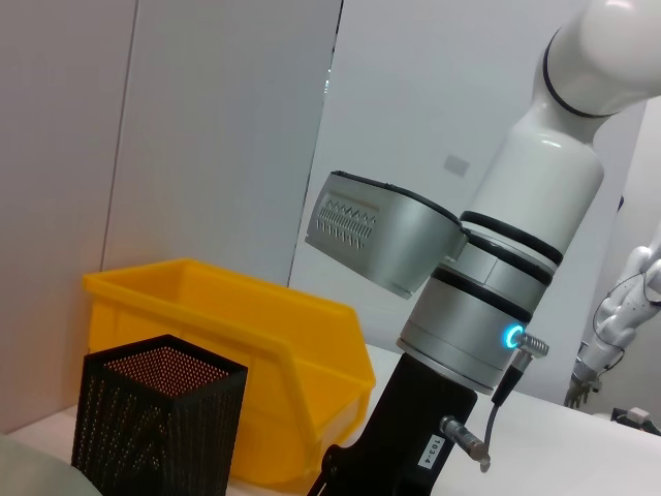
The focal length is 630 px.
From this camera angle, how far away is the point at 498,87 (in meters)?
0.80

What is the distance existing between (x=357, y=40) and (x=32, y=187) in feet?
1.74

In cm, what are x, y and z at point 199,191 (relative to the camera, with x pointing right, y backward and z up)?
(-12.6, -64.1, 6.0)

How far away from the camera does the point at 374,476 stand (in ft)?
1.17

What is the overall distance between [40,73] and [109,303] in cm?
17.7

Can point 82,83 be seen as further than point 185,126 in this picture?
No

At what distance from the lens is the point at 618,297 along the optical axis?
2015mm

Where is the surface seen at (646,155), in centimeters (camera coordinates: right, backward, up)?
(121.6, -240.1, 36.0)

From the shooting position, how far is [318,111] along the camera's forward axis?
2.825 feet

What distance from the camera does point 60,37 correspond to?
437 millimetres

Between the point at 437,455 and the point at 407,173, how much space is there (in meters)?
0.54

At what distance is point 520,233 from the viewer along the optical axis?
34.2cm

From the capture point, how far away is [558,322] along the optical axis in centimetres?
81.3

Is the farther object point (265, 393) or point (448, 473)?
point (448, 473)

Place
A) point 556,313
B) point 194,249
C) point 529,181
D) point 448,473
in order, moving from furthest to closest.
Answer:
point 556,313, point 194,249, point 448,473, point 529,181

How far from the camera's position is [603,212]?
0.78 m

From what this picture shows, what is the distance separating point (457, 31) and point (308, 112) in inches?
8.45

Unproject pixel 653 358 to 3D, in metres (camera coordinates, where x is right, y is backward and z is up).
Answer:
(1.268, -2.447, -0.413)

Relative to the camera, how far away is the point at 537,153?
0.35 meters

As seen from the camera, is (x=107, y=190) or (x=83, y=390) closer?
(x=83, y=390)

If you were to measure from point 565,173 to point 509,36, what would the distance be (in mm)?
508

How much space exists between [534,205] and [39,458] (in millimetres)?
319

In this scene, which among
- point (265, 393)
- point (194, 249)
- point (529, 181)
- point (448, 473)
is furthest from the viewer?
point (194, 249)
